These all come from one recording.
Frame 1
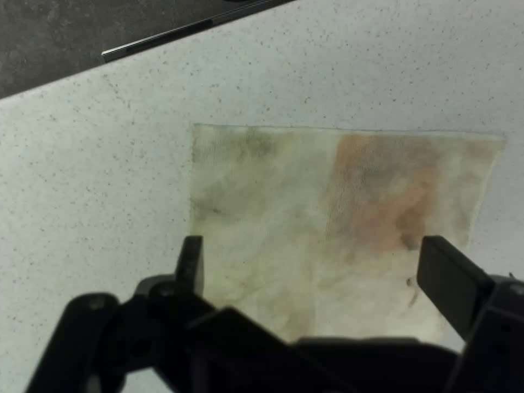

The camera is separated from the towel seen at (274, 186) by fourteen inches.
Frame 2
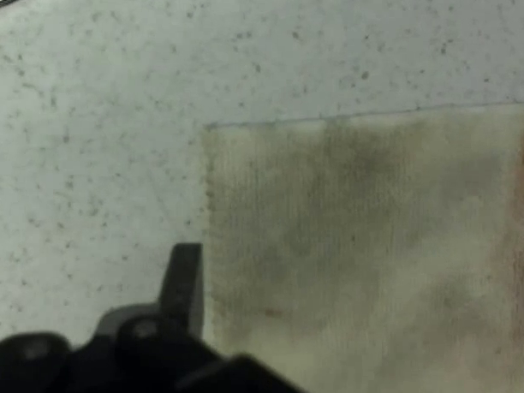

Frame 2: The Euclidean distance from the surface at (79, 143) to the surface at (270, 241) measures three inches.
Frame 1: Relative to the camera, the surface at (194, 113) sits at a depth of twelve inches.
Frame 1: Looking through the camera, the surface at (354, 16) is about twelve inches away.
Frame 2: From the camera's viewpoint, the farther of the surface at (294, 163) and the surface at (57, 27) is the surface at (294, 163).
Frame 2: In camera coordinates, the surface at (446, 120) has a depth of nine inches.
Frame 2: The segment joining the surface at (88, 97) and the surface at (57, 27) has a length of one inch.
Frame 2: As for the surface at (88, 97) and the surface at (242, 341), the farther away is the surface at (242, 341).
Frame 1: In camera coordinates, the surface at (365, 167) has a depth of fourteen inches.
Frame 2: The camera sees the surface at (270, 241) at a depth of nine inches.
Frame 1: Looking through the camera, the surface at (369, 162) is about fourteen inches away.
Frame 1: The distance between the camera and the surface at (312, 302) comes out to sixteen inches.
